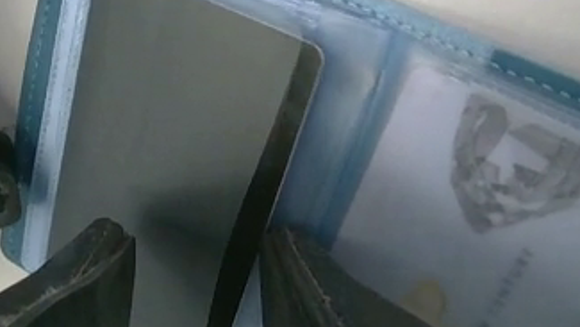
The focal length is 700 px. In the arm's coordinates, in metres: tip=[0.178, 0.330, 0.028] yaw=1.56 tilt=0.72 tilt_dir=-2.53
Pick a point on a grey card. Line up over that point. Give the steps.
Grey card: pixel (168, 120)
Spot straight below the gripper: (211, 224)
Offset right in the picture ≈ -0.010 m
Offset up in the picture ≈ 0.023 m
Picture right, in the arm's axes = (cos(yaw), sin(yaw)) = (cos(1.56), sin(1.56)) = (0.011, 1.000)
Picture up, in the arm's axes = (-sin(yaw), cos(yaw)) = (-1.000, 0.011)
Move = offset right × picture right + offset up × picture up = -0.010 × (0.011, 1.000) + 0.023 × (-1.000, 0.011) = (-0.023, -0.010) m
New position = tip + move = (0.178, 0.330) + (-0.023, -0.010) = (0.155, 0.320) m
Distance to move = √((-0.023)² + (-0.010)²) = 0.025 m
Already lined up (within 0.02 m)? 0.025 ≥ 0.02, so no
